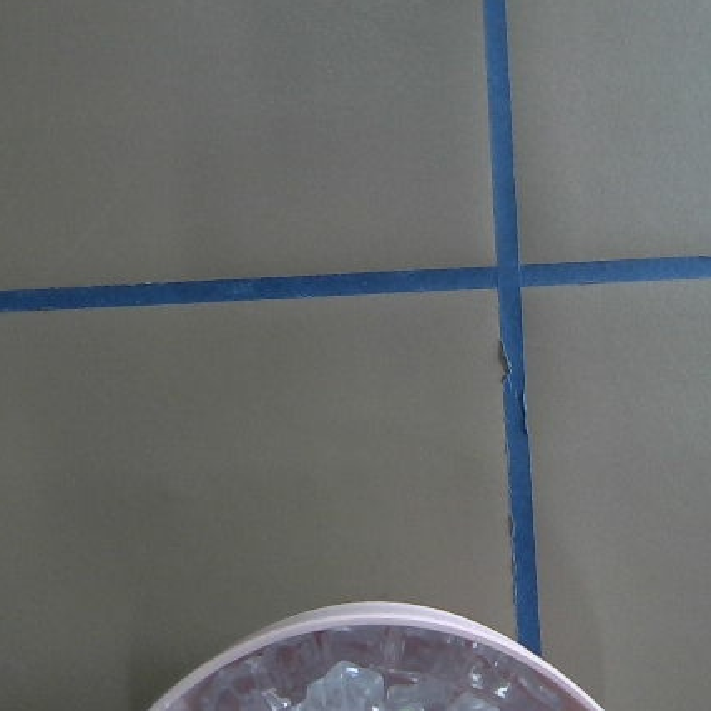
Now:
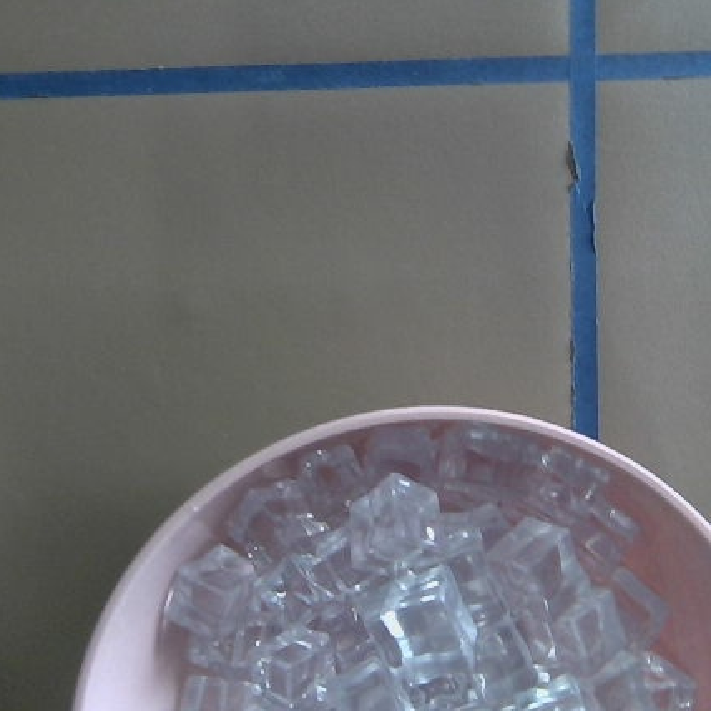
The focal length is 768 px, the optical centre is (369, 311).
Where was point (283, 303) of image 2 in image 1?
[253, 485]
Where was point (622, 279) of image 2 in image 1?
[552, 460]
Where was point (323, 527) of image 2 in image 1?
[286, 703]
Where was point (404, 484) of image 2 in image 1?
[352, 670]
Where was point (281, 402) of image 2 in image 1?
[251, 576]
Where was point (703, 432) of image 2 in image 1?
[632, 597]
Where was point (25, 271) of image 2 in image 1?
[26, 461]
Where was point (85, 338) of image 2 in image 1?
[77, 520]
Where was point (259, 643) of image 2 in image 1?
out of view
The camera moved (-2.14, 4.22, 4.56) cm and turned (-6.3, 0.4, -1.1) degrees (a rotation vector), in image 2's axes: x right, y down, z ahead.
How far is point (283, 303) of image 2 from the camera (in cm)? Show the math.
Same point in image 1: (253, 485)
Lens distortion: small
With the camera's turn undone = (253, 485) rotated by (6.3, -0.4, 1.1) degrees = (247, 396)
Shift in y = 396 - 303 = 93 px
Pixels from centre = 396 - 311 = 85 px
Depth = (focal length * move down - pixels from centre * move ahead) / shift = (768 * 4.22 - 85 * 4.56) / 93 = (3240.96 - 387.6) / 93 = 2853.36 / 93 = 30.7 cm
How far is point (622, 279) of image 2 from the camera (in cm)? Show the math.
Same point in image 1: (552, 460)
Lens distortion: small
With the camera's turn undone = (552, 460) rotated by (6.3, -0.4, 1.1) degrees = (542, 377)
Shift in y = 377 - 279 = 98 px
Pixels from centre = 377 - 311 = 66 px
Depth = (focal length * move down - pixels from centre * move ahead) / shift = (768 * 4.22 - 66 * 4.56) / 98 = (3240.96 - 300.96) / 98 = 2940 / 98 = 30.0 cm
